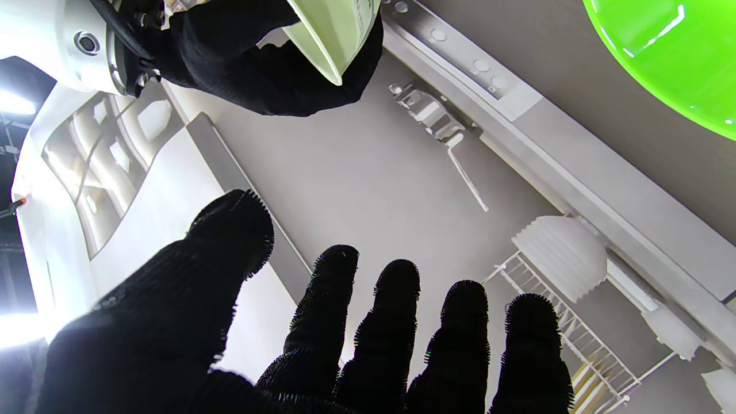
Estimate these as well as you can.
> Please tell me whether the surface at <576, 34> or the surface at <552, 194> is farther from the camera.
surface at <552, 194>
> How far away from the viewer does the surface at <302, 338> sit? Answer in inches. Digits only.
4.6
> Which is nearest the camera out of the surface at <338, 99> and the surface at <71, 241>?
surface at <338, 99>
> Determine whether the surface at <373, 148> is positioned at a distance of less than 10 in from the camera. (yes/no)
no
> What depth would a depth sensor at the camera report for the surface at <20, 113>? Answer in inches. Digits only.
100.2
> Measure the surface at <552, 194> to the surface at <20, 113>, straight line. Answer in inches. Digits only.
150.5
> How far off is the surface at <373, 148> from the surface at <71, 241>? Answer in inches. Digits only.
32.9
